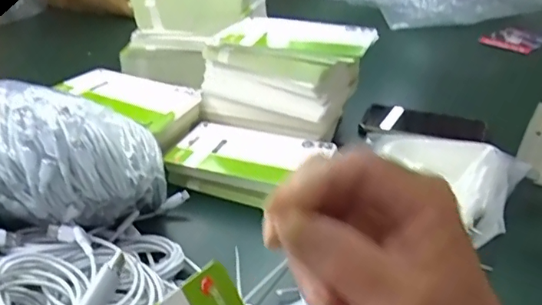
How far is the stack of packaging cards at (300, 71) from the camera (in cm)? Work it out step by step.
Edge pixels: (205, 43), (375, 42)
Real size ≈ 22.3 cm
Size in pixels = √((375 - 205)² + (43 - 42)²) = 170 px
Focal length ≈ 530 px
Depth = focal length × real size / size in pixels = 530 × 22.3 / 170 = 69.5 cm
